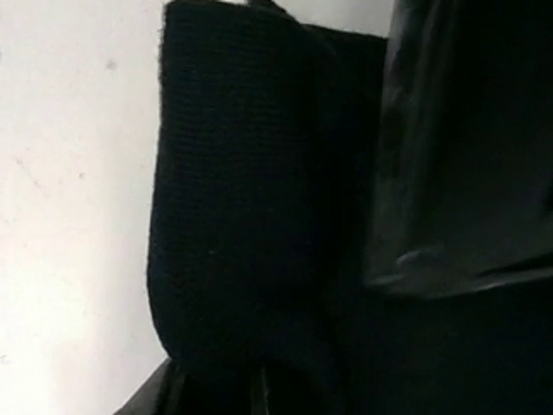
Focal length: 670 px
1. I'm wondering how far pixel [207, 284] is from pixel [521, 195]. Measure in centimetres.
5.9
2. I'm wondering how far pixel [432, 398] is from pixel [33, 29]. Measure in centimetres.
11.7
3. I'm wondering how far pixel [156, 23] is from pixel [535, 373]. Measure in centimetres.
10.6
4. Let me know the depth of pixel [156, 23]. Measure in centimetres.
14.4
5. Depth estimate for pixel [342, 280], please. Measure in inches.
5.4
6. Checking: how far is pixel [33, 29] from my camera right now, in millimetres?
149
